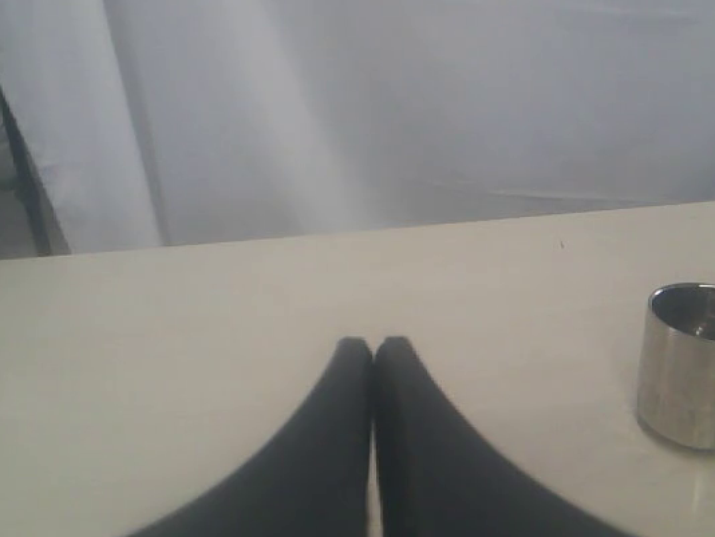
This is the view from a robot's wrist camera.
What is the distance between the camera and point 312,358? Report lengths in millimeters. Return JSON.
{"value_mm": 519}
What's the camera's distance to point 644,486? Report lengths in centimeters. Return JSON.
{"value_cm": 36.9}
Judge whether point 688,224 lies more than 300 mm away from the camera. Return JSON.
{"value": true}
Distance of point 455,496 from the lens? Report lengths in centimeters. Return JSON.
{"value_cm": 6.7}
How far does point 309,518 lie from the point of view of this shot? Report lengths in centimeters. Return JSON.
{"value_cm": 6.2}
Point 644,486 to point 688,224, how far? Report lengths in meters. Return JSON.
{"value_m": 0.400}
